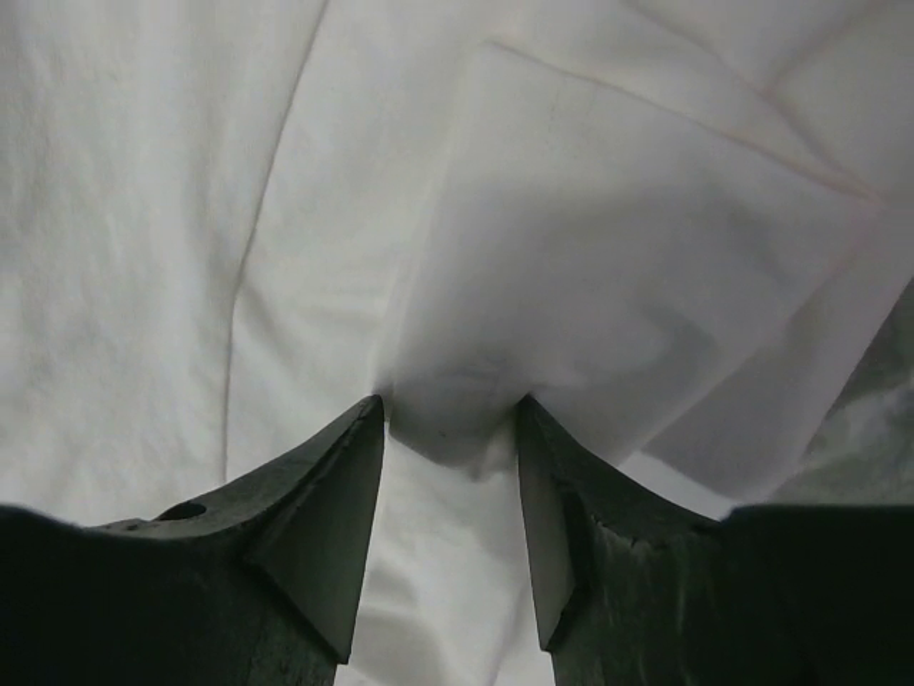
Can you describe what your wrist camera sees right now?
Pale, whitish fabric with folds and seams fills most of the view, and a darker grey, wrinkled area shows at the right edge. Two dark gripper fingers reach in from the bottom, with a folded piece of the fabric between their tips.
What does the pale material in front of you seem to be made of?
Soft woven or knitted fabric
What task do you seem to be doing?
I seem to be gripping a piece of pale fabric, perhaps to fold or move it.
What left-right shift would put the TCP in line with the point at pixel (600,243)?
3.4 centimetres right.
